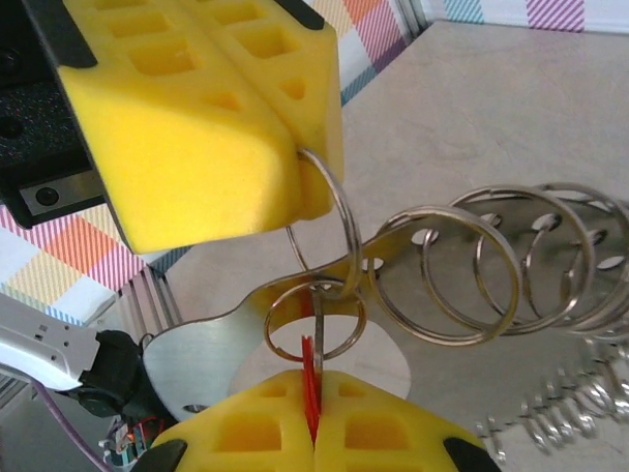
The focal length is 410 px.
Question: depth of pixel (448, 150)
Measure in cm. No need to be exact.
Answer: 57 centimetres

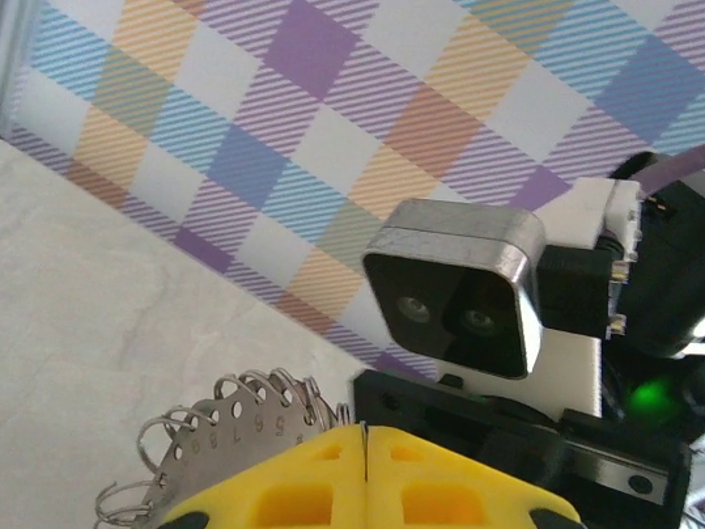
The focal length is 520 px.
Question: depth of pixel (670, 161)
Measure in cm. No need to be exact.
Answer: 18 centimetres

